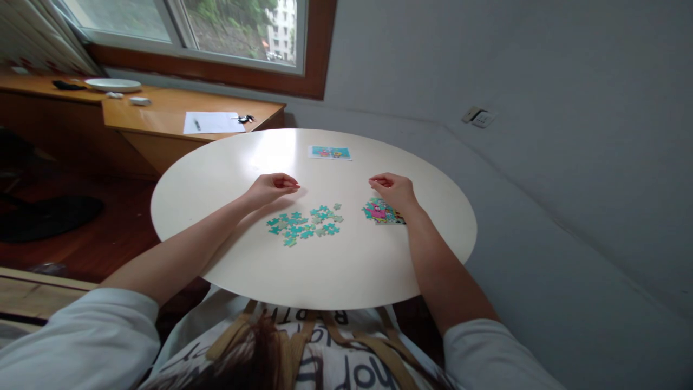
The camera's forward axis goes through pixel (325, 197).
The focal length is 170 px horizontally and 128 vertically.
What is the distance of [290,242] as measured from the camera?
0.991ft

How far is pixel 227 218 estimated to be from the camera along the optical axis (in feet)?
0.906

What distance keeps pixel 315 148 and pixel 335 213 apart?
0.362 m

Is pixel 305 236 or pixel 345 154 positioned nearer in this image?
pixel 305 236

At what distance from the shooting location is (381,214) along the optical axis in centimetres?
38.5

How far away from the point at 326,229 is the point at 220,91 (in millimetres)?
1449

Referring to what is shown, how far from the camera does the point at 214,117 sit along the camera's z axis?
2.519ft

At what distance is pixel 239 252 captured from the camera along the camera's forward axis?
277 mm

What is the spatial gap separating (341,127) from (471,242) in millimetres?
1178

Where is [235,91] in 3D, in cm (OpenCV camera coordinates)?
(-59.4, -92.7, 114.4)

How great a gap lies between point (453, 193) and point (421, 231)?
0.282 metres

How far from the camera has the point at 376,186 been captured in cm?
34.8

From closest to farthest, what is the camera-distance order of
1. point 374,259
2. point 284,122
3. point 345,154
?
point 374,259 → point 345,154 → point 284,122

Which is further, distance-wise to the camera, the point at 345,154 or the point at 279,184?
the point at 345,154

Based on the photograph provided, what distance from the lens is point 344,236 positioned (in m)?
0.326

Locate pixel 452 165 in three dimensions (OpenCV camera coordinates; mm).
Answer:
(739, -243, 1012)

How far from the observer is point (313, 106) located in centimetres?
117.0

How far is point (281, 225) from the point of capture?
0.328 m

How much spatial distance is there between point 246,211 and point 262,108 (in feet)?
3.304

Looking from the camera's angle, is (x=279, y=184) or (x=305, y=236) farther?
(x=279, y=184)

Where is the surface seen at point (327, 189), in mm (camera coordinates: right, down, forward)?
(4, -23, 427)

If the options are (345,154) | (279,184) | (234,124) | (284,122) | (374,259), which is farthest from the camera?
(284,122)

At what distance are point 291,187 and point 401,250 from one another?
0.268 metres
